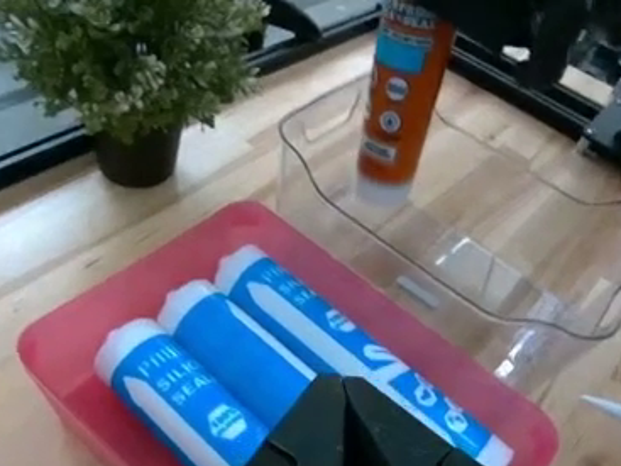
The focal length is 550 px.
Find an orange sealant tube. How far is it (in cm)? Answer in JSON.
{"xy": [415, 43], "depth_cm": 34.1}
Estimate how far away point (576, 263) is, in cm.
51.8
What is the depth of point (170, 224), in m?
0.453
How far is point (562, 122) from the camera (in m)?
0.664
